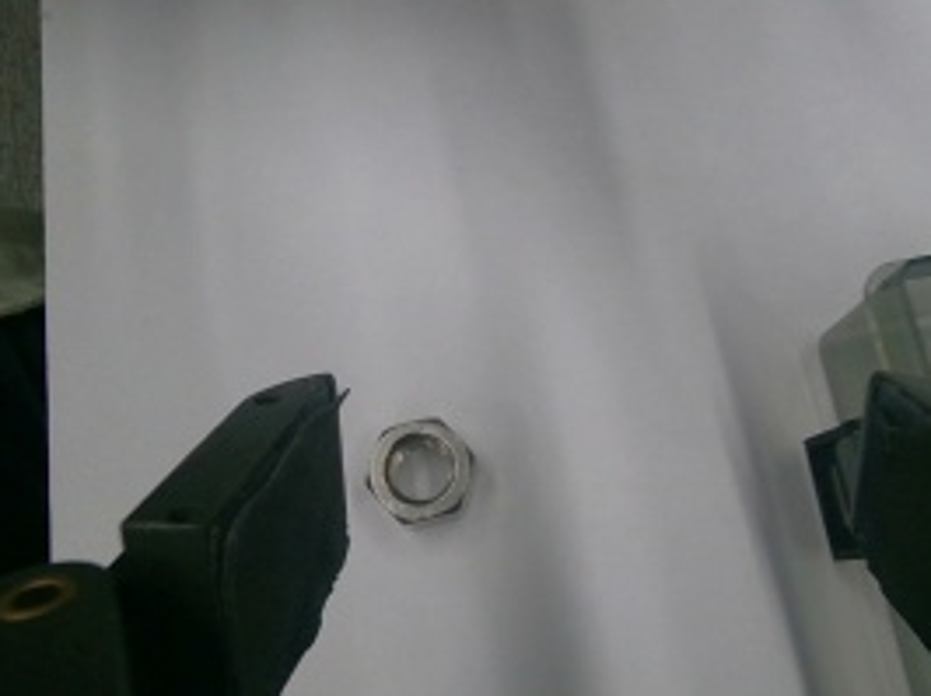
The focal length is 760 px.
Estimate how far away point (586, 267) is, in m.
0.185
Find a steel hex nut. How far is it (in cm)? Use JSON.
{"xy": [425, 473], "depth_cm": 16.9}
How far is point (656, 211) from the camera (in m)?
0.189
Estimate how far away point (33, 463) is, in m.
0.231
